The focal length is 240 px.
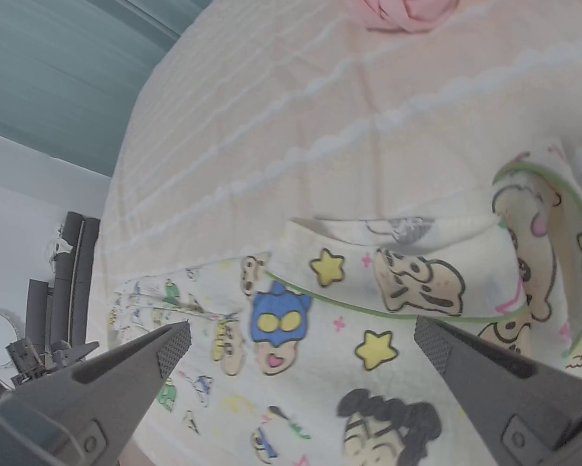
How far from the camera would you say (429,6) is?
0.407ft

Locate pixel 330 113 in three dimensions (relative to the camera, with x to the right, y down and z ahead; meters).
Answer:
(0.034, -0.102, 0.190)

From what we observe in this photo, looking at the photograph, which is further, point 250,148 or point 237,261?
point 250,148

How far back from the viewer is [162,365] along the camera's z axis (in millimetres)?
74

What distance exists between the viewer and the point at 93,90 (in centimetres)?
115.8

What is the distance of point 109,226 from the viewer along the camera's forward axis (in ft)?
2.207

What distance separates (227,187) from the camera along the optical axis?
26.4 cm

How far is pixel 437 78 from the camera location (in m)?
0.134

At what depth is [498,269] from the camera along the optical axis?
0.242 ft

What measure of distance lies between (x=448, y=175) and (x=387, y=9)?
5.70 inches

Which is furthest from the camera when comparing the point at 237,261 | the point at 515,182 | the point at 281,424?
the point at 237,261

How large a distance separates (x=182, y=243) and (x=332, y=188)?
226 millimetres

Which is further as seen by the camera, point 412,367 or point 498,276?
point 412,367

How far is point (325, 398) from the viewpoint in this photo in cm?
11.5

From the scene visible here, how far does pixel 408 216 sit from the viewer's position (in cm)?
13.6

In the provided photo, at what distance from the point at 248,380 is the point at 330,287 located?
90mm

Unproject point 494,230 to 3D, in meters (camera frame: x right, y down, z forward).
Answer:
(0.077, 0.001, 0.074)

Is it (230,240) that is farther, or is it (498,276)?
(230,240)

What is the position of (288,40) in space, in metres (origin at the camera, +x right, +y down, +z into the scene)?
(-0.005, -0.257, 0.262)

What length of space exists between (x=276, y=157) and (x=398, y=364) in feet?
0.628

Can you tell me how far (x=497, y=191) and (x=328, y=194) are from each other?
116 mm

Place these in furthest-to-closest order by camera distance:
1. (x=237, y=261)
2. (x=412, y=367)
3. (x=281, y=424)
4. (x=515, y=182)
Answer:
(x=237, y=261) → (x=281, y=424) → (x=412, y=367) → (x=515, y=182)

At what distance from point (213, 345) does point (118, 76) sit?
176.0 cm
